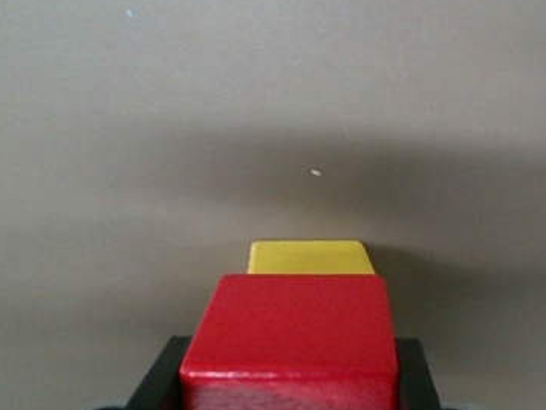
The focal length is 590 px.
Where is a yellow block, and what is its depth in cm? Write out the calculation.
Pixel: (273, 257)
Edges: (250, 257), (367, 257)
Size in pixels = 367 - 250 = 117 px
Physical size ≈ 4.9 cm
Distance from the camera = focal length · physical size / size in pixels = 590 · 4.9 / 117 = 24.7 cm
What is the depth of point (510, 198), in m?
0.271
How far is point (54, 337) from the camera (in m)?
0.265
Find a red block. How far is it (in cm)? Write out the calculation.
Pixel: (289, 361)
Edges: (184, 390), (395, 390)
Size in pixels = 395 - 184 = 211 px
Physical size ≈ 4.7 cm
Distance from the camera = focal length · physical size / size in pixels = 590 · 4.7 / 211 = 13.1 cm
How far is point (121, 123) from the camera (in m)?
0.251
